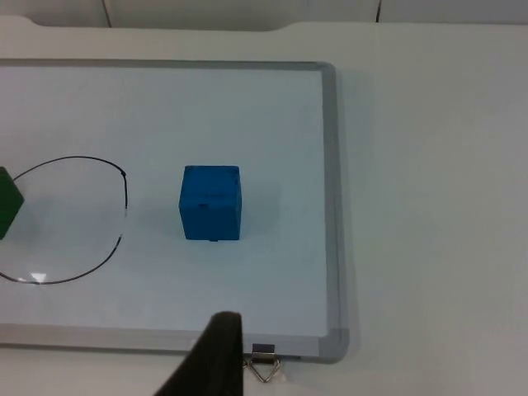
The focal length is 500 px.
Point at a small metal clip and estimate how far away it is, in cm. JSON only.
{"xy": [264, 363], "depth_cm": 39.2}
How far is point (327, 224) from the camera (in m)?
0.47
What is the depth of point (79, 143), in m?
0.56
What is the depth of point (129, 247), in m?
0.46
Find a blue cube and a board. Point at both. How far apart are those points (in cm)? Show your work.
Blue cube: pixel (212, 204), depth: about 42.2 cm
Board: pixel (329, 165), depth: about 52.4 cm
Offset in the image plane: about 12.0 cm
Depth offset = 52.4 - 42.2 = 10.2 cm
Total distance = sqrt(offset in the image plane^2 + depth offset^2) = sqrt(12.0^2 + 10.2^2) = 15.7 cm
